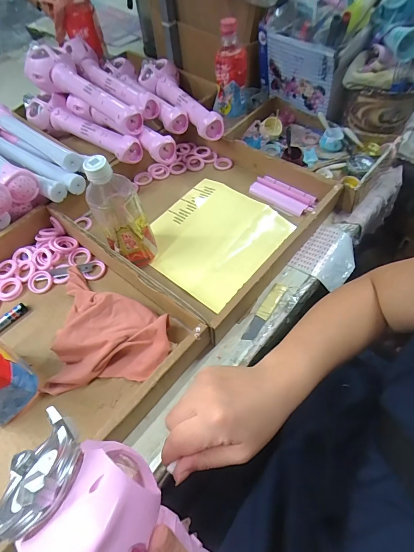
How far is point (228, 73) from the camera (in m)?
0.607
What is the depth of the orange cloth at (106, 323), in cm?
44.9
